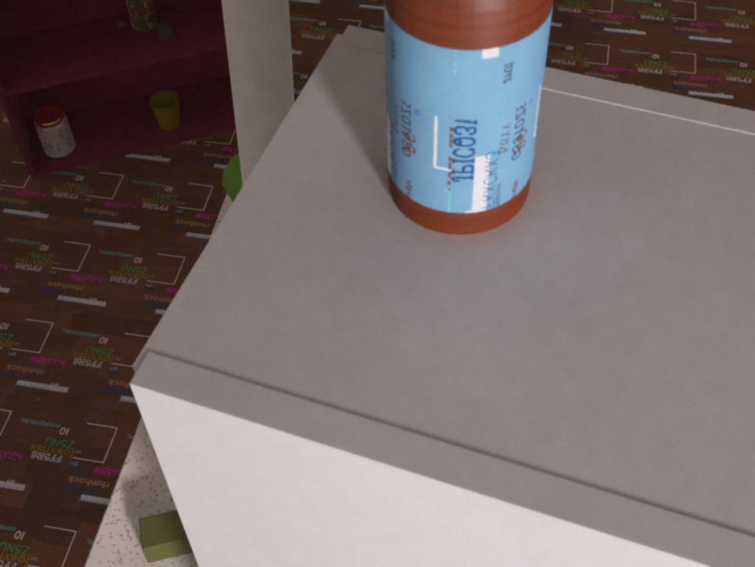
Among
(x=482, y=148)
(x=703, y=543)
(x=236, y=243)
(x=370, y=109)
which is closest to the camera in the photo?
(x=703, y=543)

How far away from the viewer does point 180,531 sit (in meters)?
0.973

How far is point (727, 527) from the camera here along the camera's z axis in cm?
39.3

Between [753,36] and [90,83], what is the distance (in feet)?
5.993

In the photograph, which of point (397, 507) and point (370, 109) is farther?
point (370, 109)

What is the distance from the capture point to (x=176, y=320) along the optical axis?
46.0cm

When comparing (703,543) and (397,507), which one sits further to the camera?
(397,507)

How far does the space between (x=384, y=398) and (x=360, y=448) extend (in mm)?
25

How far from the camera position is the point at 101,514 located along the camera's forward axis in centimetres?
205.8

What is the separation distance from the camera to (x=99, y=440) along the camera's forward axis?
216.4 centimetres

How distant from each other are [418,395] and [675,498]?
10.9 cm

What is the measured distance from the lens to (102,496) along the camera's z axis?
2083mm

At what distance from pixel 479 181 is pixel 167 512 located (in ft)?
2.086

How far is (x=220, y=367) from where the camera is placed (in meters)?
0.444

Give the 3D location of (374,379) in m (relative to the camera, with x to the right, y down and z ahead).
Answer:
(-0.001, 0.040, 0.438)

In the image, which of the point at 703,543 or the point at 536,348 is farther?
the point at 536,348

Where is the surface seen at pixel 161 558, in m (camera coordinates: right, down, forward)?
(-0.204, 0.259, 0.984)

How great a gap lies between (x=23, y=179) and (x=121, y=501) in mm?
1808

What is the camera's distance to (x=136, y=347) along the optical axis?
2310mm

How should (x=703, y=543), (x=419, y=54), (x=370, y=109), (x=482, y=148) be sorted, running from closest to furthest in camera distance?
(x=703, y=543), (x=419, y=54), (x=482, y=148), (x=370, y=109)

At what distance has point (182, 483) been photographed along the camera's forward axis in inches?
19.73

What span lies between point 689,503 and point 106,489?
6.064ft

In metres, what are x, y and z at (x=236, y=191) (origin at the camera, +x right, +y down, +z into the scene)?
(-0.146, -0.095, 1.082)
